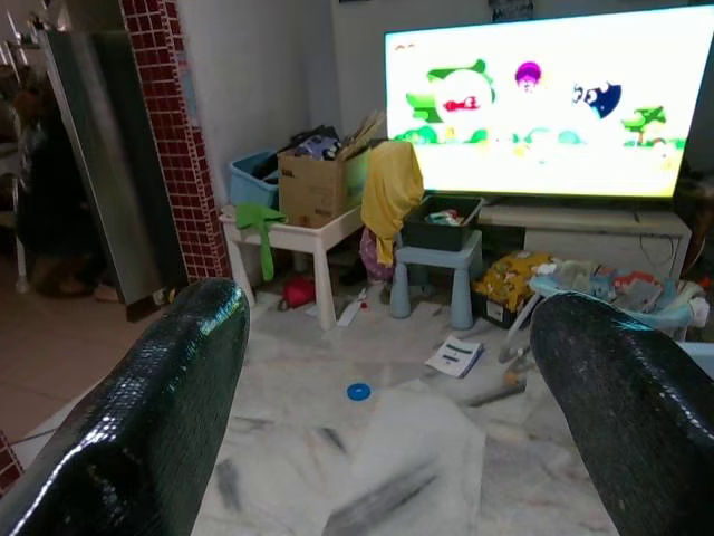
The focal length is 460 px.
Q: please estimate depth for the spot at (229,382)
(Unit: m)
A: 0.089
Q: is the spot at (493,423) further away than 0.6 meters from cam
(yes/no)
A: Yes
Q: Find the distance between the spot at (402,476) and the spot at (493,423). (Unit: m)
A: 0.298
Q: Compare the depth of the spot at (630,493) and the spot at (402,476). Which is farther?
A: spot at (402,476)
Q: How far off is the spot at (166,46) from whoever took this picture? (Unit: m)
A: 1.437
Q: How far away from the viewer does the spot at (186,323) sit? (Unit: m)
A: 0.077
Q: Where along the depth axis is the spot at (500,383), counting from the camera? (Unit: m)
A: 1.350
